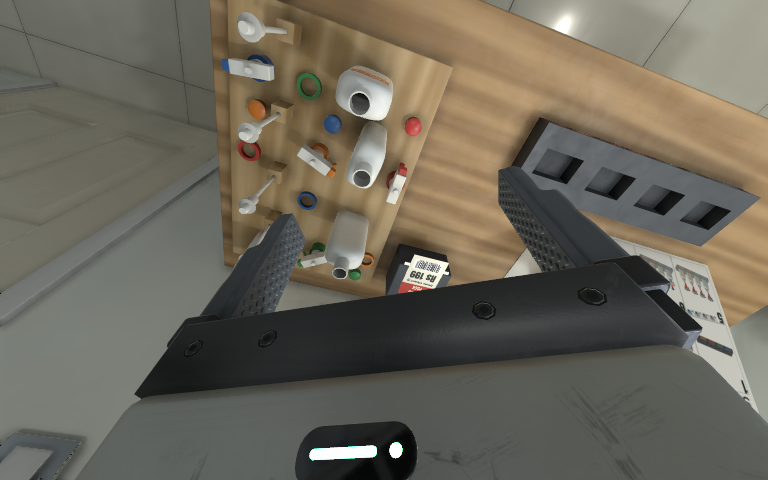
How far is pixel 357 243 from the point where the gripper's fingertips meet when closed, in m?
0.35

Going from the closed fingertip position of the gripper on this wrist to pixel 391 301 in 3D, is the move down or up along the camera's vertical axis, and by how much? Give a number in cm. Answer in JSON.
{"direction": "down", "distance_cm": 3.2}

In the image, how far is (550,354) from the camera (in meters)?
0.05

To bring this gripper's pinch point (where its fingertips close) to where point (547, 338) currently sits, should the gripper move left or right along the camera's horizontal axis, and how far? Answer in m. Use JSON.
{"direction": "right", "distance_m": 0.025}

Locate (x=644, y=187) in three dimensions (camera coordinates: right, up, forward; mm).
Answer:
(478, 96, 505)

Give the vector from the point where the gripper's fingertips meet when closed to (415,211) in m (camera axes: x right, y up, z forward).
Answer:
(0.063, 0.044, 0.438)

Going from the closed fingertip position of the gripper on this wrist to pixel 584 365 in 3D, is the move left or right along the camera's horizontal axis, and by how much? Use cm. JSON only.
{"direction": "right", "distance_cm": 2.7}

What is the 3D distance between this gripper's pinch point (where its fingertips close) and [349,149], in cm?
39.2

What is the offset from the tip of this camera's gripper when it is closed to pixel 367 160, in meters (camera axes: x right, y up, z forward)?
(-0.027, 0.091, 0.223)

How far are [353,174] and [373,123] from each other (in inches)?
5.95

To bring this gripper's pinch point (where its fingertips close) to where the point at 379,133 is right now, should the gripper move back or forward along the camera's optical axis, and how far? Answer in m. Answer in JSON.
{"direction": "forward", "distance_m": 0.275}

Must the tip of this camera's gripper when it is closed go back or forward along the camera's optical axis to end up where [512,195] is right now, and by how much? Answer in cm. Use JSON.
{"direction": "back", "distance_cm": 3.1}

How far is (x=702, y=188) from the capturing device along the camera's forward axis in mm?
502

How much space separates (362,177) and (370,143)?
0.08m

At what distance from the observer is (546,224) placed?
0.10m

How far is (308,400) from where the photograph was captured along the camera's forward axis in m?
0.05

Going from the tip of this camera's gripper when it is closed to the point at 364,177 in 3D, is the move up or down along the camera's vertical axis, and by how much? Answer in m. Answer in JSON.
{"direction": "up", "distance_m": 0.085}

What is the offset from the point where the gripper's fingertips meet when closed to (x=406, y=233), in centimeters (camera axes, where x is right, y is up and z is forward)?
(4.6, -0.3, 47.2)

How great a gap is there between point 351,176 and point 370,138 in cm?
5.9

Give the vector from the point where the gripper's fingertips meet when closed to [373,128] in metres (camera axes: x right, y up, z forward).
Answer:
(-0.021, 0.158, 0.282)
